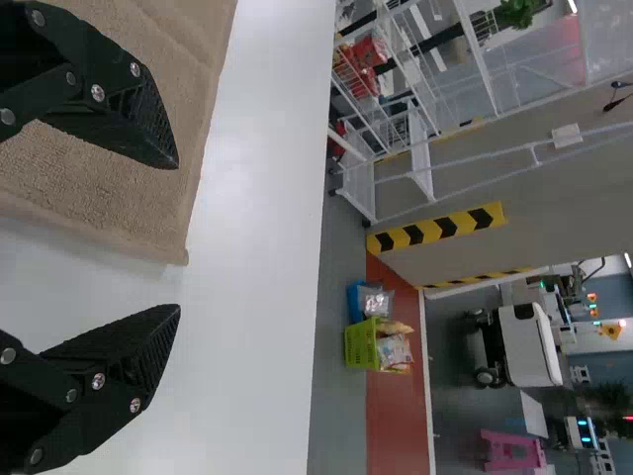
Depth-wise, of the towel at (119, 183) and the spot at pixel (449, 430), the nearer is the towel at (119, 183).
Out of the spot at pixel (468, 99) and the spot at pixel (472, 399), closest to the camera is the spot at pixel (468, 99).
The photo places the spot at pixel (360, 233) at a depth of 239 cm.
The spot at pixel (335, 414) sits 175 cm from the camera.
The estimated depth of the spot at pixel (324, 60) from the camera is 57 cm.
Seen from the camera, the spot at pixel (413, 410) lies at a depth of 244 cm.
